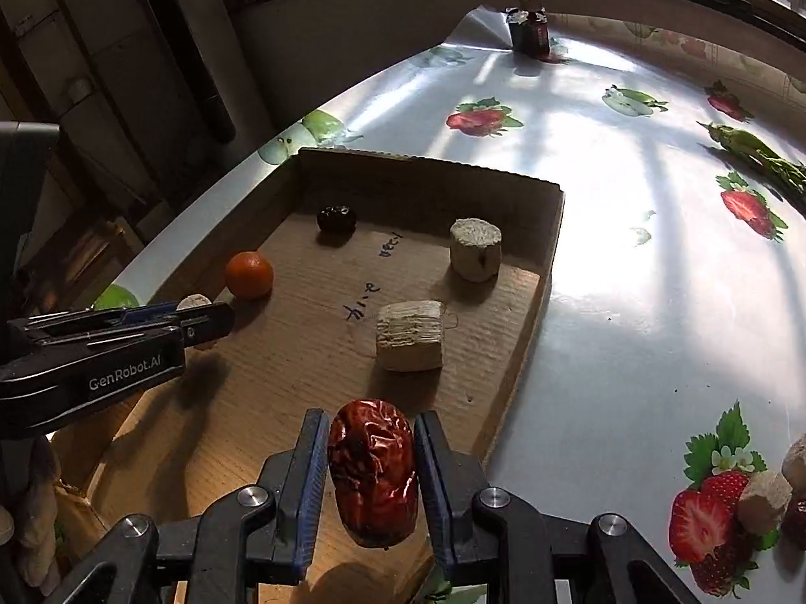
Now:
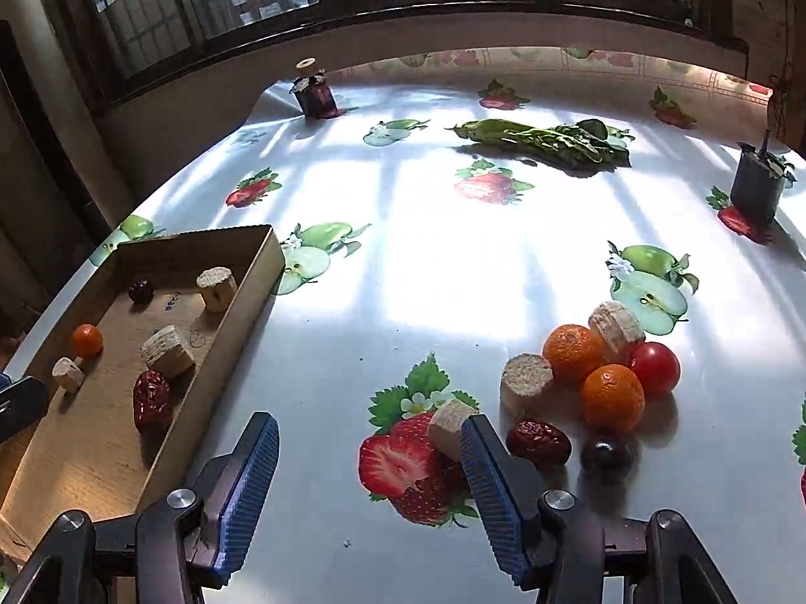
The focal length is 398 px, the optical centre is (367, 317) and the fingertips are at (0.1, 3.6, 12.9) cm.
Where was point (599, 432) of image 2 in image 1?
out of view
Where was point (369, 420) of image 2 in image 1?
[684, 470]
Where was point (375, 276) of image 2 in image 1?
[674, 283]
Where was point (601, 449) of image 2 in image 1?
out of view
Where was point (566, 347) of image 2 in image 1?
out of view
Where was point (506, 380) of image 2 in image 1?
[803, 456]
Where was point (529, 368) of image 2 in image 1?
out of view
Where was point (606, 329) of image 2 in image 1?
out of view
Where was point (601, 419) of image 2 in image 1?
out of view
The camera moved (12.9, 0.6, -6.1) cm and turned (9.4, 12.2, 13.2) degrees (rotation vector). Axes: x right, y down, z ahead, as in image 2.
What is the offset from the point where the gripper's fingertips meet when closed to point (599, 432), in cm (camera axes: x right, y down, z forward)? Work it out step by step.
Same point in image 1: out of view, so can't triangulate
Depth ≈ 15.9 cm
Right of the camera ≈ 11.0 cm
Down from the camera ≈ 5.4 cm
Offset = (right, down, depth) - fingertips = (11.0, 5.4, 15.9) - (0.1, 3.6, 12.9) = (10.9, 1.8, 3.0) cm
Would the fingertips close on that exact spot? no
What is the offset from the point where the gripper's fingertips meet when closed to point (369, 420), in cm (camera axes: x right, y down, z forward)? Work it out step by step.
Same point in image 1: (684, 470)
Lens distortion: too large to triangulate
Depth ≈ 20.8 cm
Right of the camera = (x - centre x) · depth / focal length = (369 - 367) · 20.8 / 398 = 0.1 cm
Down from the camera = (y - centre y) · depth / focal length = (420 - 317) · 20.8 / 398 = 5.4 cm
Offset = (right, down, depth) - fingertips = (0.1, 5.4, 20.8) - (0.1, 3.6, 12.9) = (0.0, 1.8, 7.9) cm
Would the fingertips close on that exact spot? no
